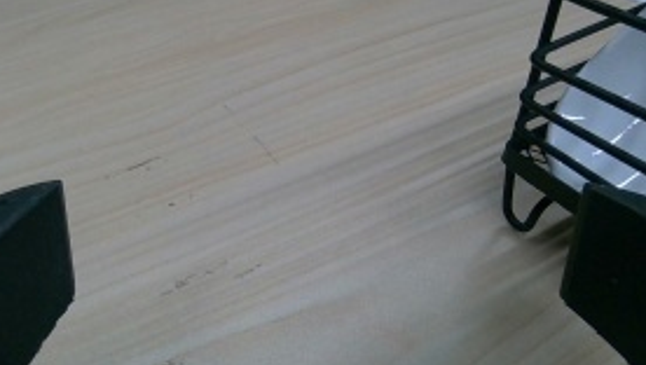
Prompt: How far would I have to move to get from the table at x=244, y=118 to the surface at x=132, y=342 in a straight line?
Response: 103 mm.

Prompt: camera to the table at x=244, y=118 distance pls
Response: 207 mm.

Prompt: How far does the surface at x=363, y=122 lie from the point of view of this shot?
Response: 206 mm.

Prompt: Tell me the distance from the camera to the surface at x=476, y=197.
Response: 177 mm.

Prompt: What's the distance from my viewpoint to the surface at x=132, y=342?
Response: 135 mm.

